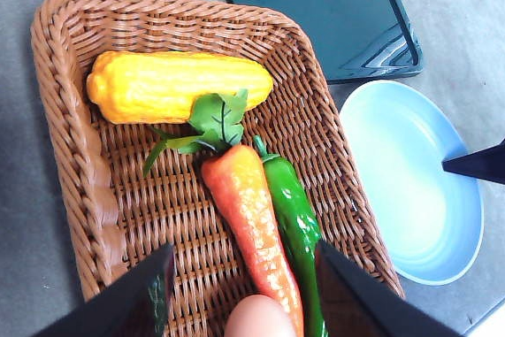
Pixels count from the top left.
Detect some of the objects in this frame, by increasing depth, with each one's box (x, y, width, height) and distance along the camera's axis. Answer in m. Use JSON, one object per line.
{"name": "yellow corn cob", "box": [87, 51, 185, 73], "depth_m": 0.238}
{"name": "light blue plate", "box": [340, 80, 143, 205], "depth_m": 0.426}

